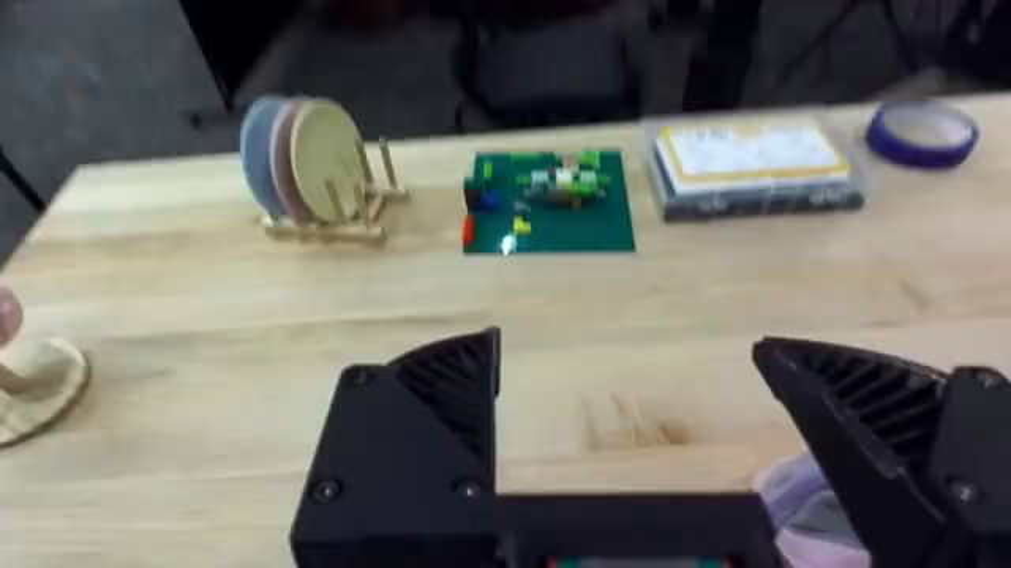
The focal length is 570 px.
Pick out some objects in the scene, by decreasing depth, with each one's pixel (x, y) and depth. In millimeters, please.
green toy brick: [588, 158], 624 mm
purple tape roll: [926, 134], 597 mm
green building block baseplate: [522, 221], 558 mm
round plate: [324, 156], 554 mm
clear plastic case: [752, 194], 527 mm
round plate: [256, 125], 521 mm
round plate: [281, 171], 514 mm
round wooden object: [40, 382], 468 mm

